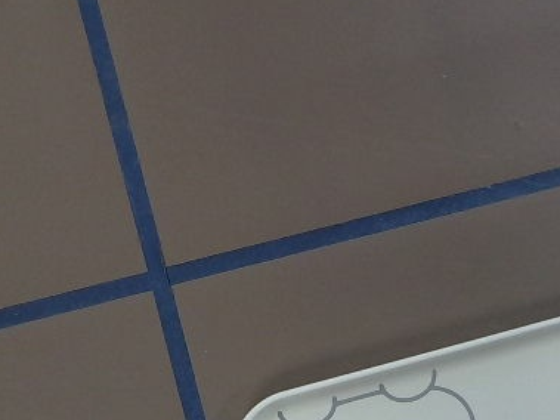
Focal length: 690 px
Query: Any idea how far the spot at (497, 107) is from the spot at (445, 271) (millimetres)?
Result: 94 mm
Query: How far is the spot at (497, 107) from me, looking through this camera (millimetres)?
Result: 371 mm
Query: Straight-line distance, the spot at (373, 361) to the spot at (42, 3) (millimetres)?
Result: 253 mm
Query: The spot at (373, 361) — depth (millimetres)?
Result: 357 mm
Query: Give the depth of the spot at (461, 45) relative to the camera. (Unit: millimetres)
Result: 374 mm
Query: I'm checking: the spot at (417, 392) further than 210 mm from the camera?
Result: Yes
